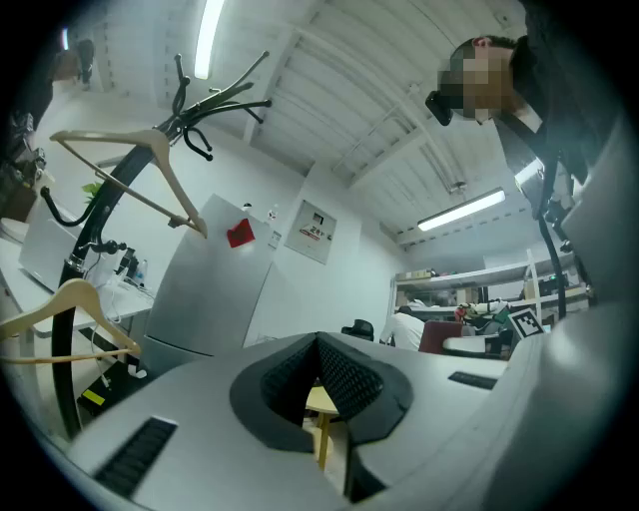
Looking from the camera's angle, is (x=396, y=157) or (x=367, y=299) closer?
(x=396, y=157)

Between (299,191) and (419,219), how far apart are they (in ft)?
6.933

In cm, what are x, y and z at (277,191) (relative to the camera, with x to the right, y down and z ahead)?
(-50.4, -76.6, 166.8)

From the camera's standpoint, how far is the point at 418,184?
1.763m

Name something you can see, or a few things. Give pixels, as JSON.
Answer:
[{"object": "yellow table", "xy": [321, 405]}]

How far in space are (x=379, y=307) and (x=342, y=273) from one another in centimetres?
110.5

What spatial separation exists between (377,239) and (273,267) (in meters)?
1.967

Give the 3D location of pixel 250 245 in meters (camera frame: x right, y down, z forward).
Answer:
(-0.416, -0.064, 0.854)

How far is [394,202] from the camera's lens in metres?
2.194

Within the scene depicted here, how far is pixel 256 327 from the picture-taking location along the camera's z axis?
1078 mm

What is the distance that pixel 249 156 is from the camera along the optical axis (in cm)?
155.3

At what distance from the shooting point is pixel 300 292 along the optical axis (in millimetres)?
1339

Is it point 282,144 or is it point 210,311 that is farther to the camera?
point 282,144

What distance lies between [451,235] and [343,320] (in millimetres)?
2740

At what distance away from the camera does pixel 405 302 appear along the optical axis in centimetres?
218.4

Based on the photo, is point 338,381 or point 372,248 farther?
point 372,248

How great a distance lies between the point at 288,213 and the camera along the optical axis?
1.688 metres

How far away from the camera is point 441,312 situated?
5.824ft
